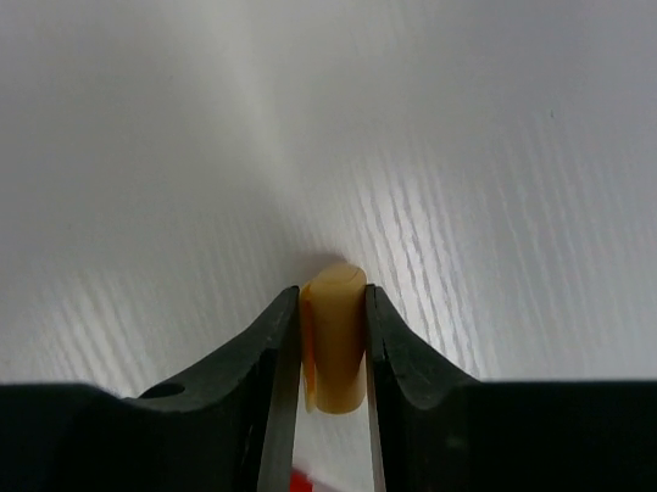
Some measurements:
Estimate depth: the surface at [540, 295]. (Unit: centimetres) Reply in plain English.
The depth is 16.5 centimeters.

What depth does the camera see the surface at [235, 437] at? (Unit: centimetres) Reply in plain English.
Its depth is about 6.7 centimeters.

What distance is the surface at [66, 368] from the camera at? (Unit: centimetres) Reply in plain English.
It's about 15.2 centimeters away.

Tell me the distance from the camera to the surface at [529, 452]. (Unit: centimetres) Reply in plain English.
The camera is 3.0 centimeters from the surface at [529, 452].

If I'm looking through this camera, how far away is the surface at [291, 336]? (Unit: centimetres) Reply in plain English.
The camera is 12.1 centimeters from the surface at [291, 336].

